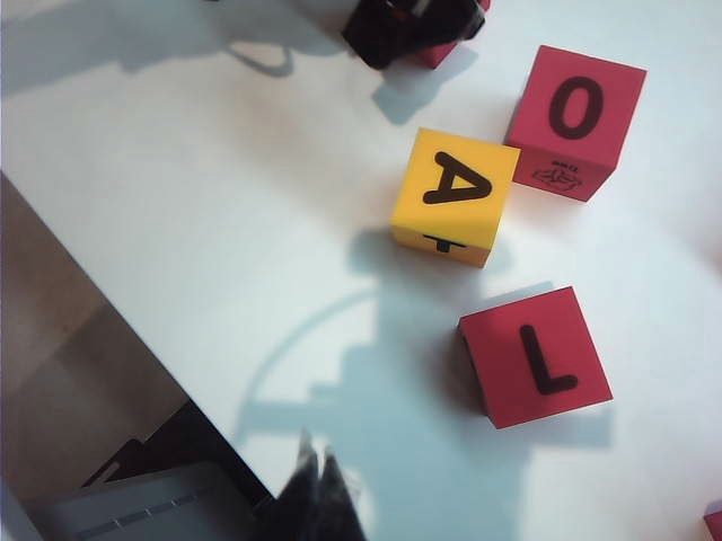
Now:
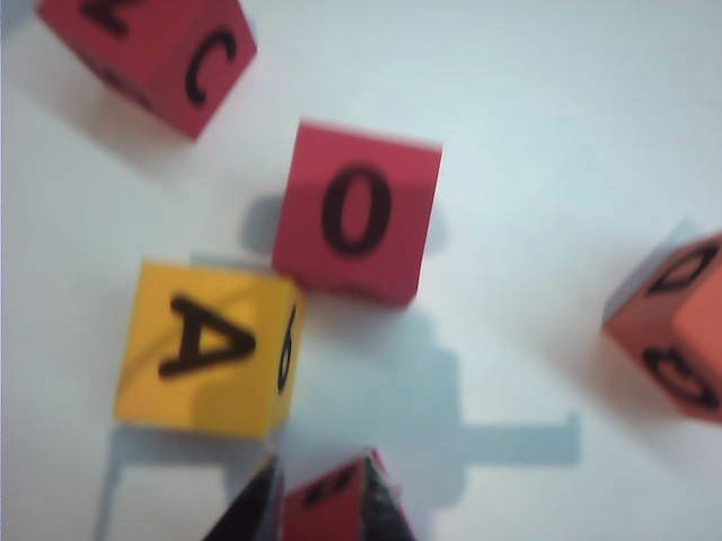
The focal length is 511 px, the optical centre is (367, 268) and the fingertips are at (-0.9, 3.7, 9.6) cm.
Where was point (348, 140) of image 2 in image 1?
[576, 59]
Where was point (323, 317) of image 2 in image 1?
[519, 203]
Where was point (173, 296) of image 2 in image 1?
[437, 154]
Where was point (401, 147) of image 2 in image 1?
[616, 66]
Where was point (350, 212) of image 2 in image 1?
[570, 109]
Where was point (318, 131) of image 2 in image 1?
[554, 52]
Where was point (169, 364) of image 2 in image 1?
[431, 192]
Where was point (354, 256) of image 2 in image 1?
[570, 138]
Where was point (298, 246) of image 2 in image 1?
[529, 128]
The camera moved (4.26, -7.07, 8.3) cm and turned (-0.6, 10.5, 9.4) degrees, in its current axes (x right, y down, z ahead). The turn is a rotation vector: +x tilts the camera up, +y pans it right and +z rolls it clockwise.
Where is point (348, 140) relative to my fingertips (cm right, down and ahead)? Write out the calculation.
Same point in image 1: (576, 59)
Lens distortion: small
Corrected for the turn = (576, 59) rotated by (0.6, -10.5, -9.4) degrees = (439, 41)
Disparity in y = 41 - 140 = -99 px
Pixels from centre = 41 - 268 = -227 px
Depth = (focal length * move down - pixels from centre * move ahead) / disparity = (511 * (-7.07) - (-227) * 8.3) / (-99) = (-3612.77 - (-1884.1)) / (-99) = -1728.67 / (-99) = 17.5 cm
Right of the camera = (x - centre x) * depth / focal length = (348 - 367) * 17.5 / 511 = -0.7 cm
Down from the camera = (y - centre y) * depth / focal length = (140 - 268) * 17.5 / 511 = -4.4 cm
From the fingertips = (right, down, depth) - fingertips = (-0.7, -4.4, 17.5) - (-0.9, 3.7, 9.6) = (0.2, -8.1, 7.9) cm
Would closing now pinch that exact spot? no
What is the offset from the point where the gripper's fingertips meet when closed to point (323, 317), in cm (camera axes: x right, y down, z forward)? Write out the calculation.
Same point in image 1: (519, 203)
Lens distortion: small
Corrected for the turn = (519, 203) rotated by (0.6, -10.5, -9.4) degrees = (409, 184)
Disparity in y = 184 - 317 = -133 px
Pixels from centre = 184 - 268 = -84 px
Depth = (focal length * move down - pixels from centre * move ahead) / disparity = (511 * (-7.07) - (-84) * 8.3) / (-133) = (-3612.77 - (-697.2)) / (-133) = -2915.57 / (-133) = 21.9 cm
Right of the camera = (x - centre x) * depth / focal length = (323 - 367) * 21.9 / 511 = -1.9 cm
Down from the camera = (y - centre y) * depth / focal length = (317 - 268) * 21.9 / 511 = 2.1 cm
From the fingertips = (right, down, depth) - fingertips = (-1.9, 2.1, 21.9) - (-0.9, 3.7, 9.6) = (-1.0, -1.6, 12.3) cm
Would closing now pinch that exact spot? no
